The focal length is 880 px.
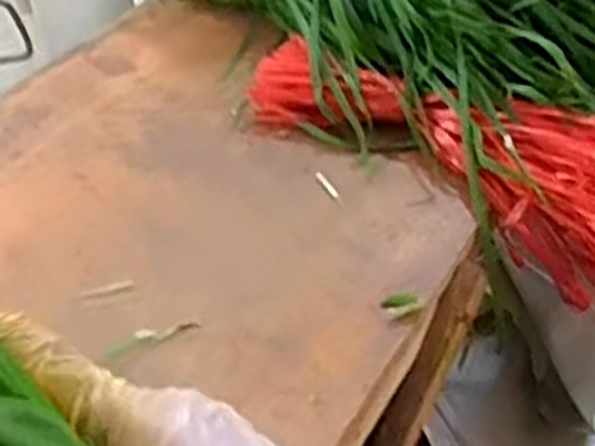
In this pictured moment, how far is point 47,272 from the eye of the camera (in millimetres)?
609

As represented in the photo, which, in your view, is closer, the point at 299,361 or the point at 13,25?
the point at 299,361

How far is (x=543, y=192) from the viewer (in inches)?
22.67

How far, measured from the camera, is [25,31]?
47.65 inches

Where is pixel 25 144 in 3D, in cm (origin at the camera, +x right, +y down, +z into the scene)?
(-21.1, -6.0, 72.6)

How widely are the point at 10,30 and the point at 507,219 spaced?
818mm

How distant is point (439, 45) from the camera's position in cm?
64.8

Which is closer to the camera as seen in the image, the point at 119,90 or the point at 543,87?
the point at 543,87

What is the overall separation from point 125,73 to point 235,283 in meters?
0.293

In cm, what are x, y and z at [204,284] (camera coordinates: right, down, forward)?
(-5.8, 4.0, 57.2)

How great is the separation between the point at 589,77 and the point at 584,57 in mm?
16

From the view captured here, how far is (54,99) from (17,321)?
0.526 metres

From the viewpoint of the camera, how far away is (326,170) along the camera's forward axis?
651 millimetres

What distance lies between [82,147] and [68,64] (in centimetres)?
13.8

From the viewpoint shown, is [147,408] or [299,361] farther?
[299,361]

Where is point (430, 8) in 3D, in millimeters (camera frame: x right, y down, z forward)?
(100, -160, 659)

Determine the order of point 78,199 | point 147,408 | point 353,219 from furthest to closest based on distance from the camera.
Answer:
1. point 78,199
2. point 353,219
3. point 147,408

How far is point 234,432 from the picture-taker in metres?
0.264

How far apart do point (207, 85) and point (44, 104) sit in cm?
13.6

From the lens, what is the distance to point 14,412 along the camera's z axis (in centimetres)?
21.3

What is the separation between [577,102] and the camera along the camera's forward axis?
60.8 centimetres

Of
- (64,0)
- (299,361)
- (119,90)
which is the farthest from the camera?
(64,0)

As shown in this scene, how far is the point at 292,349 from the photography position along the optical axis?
525 millimetres
